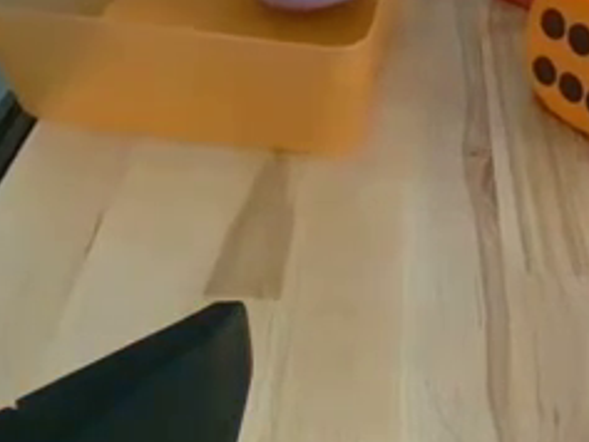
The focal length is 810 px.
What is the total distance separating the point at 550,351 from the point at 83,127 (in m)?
0.26

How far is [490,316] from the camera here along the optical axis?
1.070 ft

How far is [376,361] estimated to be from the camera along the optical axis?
315mm

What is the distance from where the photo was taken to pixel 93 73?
0.40 metres

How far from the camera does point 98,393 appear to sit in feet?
0.27

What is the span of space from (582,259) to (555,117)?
10.9 centimetres

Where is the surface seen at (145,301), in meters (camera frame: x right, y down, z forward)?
(-0.057, 0.032, 0.346)

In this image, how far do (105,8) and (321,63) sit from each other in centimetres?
20.3

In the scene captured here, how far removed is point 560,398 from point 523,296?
0.05m

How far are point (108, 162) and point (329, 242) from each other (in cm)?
11.9

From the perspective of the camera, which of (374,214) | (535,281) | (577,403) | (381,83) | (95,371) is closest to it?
(95,371)

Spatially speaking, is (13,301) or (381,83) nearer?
(13,301)

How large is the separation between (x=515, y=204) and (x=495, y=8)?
19.3 cm

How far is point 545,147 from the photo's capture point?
40.4cm

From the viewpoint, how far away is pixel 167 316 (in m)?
0.34

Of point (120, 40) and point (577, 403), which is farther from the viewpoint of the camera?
point (120, 40)

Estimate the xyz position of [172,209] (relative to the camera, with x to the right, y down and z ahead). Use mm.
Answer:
(-52, -5, 385)

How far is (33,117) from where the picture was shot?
0.44 meters

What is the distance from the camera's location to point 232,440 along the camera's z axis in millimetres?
105

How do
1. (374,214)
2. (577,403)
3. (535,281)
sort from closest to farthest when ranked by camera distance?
(577,403), (535,281), (374,214)

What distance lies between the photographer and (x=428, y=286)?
0.34m

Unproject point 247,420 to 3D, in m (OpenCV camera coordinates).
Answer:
(-0.015, 0.071, 0.301)

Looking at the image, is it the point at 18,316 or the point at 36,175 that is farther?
the point at 36,175
